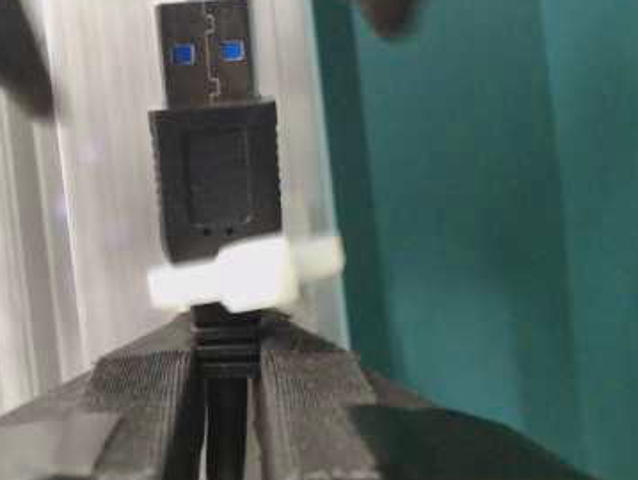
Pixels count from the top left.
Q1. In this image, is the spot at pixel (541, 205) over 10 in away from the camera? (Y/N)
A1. N

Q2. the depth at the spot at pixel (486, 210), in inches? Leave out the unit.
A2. 8

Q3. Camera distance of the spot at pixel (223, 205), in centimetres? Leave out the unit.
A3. 14

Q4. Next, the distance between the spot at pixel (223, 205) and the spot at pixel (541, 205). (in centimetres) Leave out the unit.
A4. 8

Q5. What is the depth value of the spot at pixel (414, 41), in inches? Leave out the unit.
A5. 8

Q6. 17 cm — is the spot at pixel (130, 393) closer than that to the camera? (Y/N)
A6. Y

